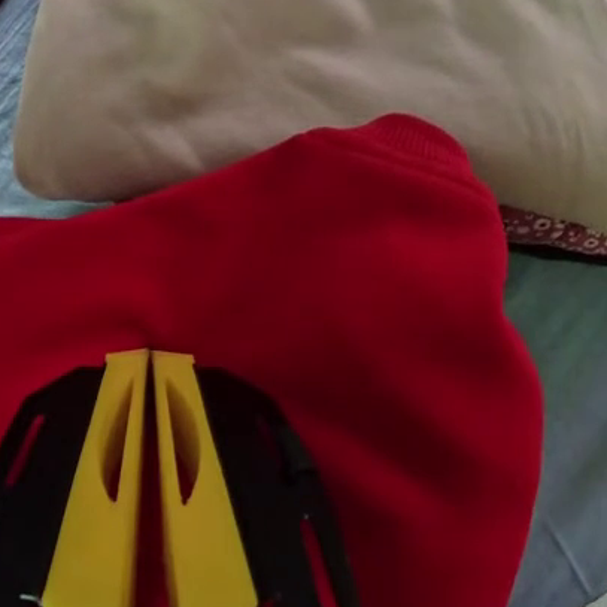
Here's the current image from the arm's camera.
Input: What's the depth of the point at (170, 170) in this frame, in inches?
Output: 7 in.
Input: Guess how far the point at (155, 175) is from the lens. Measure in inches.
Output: 7 in.
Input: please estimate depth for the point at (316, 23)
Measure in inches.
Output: 7 in.
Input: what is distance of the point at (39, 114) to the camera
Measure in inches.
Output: 7 in.
